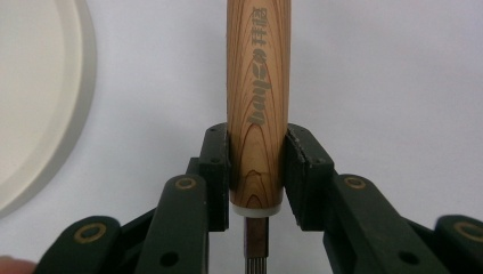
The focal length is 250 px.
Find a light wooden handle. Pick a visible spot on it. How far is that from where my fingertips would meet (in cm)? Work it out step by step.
Where the fingertips would meet: at (260, 151), depth ≈ 11.2 cm
Light wooden handle: at (259, 17), depth ≈ 8.3 cm
Ahead = object depth - fingertip depth = 8.3 - 11.2 = -2.9 cm
Right of the fingertips ≈ -0.3 cm
Down from the fingertips ≈ -4.6 cm
Distance = √(ahead² + right² + down²) = √((-2.9)² + (-0.3)² + (-4.6)²) = 5.4 cm
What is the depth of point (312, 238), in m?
0.14
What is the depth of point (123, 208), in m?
0.15
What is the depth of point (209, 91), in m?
0.15
